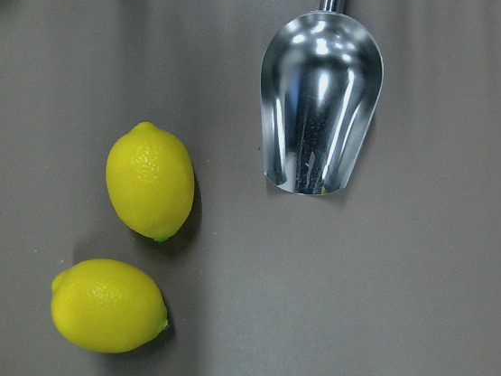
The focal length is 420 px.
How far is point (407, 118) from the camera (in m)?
0.37
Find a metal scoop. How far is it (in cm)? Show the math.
Pixel: (321, 71)
Edges: (261, 75), (382, 75)
Span in the image = 382 - 261 = 121 px
Real span: about 9.7 cm
Depth = focal length * real span / span in the image = 420 * 9.7 / 121 = 33.7 cm
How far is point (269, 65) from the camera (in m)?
0.33
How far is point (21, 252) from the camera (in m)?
0.37
